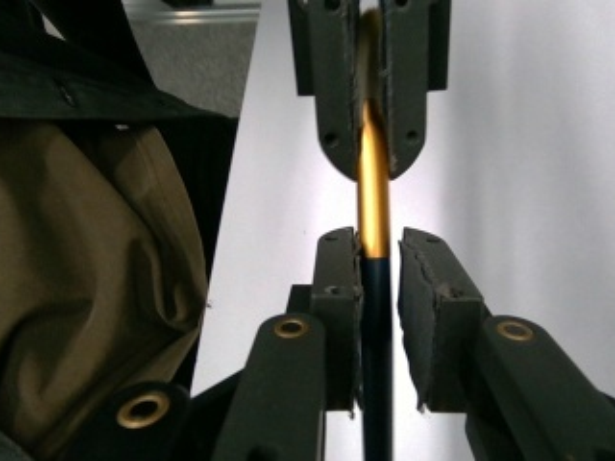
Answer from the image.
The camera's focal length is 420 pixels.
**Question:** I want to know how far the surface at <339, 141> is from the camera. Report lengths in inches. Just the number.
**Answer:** 3.0

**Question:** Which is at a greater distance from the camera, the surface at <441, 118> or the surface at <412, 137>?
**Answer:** surface at <441, 118>

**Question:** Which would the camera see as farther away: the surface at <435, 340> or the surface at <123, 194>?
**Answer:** surface at <123, 194>

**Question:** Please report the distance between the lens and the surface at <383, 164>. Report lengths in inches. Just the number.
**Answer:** 3.1

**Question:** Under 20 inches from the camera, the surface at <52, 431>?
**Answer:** yes

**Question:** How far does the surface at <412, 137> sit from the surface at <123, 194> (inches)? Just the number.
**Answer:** 11.9

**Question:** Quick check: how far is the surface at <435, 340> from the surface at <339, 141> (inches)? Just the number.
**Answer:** 1.6

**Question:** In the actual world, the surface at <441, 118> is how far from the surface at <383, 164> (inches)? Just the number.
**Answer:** 6.3

